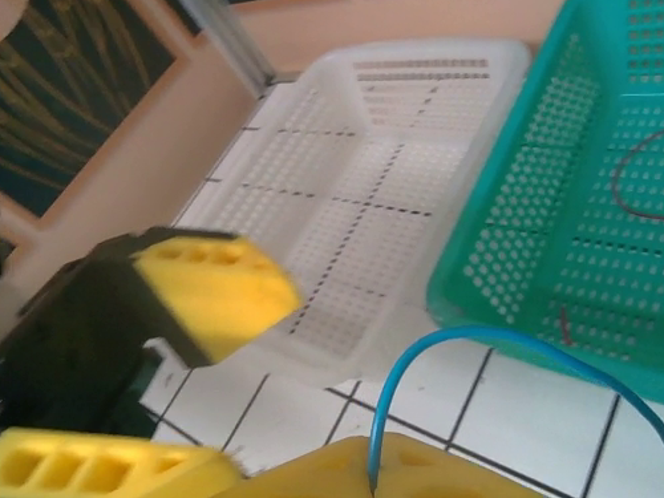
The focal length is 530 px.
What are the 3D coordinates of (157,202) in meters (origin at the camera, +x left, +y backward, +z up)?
(0.267, -0.825, 0.071)

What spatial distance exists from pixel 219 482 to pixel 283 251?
1.541 ft

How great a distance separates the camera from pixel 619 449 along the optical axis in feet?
1.08

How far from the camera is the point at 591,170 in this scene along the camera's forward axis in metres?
0.46

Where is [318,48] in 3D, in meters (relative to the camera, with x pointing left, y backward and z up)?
(0.020, -0.788, 0.296)

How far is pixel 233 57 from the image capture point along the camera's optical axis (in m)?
0.87

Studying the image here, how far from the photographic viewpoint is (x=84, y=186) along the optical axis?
2.435 feet

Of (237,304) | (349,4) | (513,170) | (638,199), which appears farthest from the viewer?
(349,4)

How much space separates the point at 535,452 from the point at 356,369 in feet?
0.47

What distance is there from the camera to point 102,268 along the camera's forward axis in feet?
0.69

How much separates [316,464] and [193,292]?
0.14 metres

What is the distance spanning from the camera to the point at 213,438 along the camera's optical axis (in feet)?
1.65

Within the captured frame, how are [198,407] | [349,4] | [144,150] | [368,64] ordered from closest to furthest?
[198,407] → [368,64] → [349,4] → [144,150]

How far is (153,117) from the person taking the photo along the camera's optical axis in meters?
0.80

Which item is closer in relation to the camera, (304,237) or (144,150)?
(304,237)

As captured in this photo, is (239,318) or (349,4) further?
(349,4)

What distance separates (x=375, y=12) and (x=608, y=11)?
30.6 centimetres

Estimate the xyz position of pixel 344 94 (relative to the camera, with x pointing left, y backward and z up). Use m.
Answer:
(-0.015, -0.616, 0.179)

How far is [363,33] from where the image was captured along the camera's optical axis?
2.338ft

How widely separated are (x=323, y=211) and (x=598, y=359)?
384 millimetres

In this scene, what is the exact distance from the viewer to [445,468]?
7.4cm

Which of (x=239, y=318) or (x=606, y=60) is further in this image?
(x=606, y=60)

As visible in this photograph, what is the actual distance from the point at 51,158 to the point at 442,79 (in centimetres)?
51.3
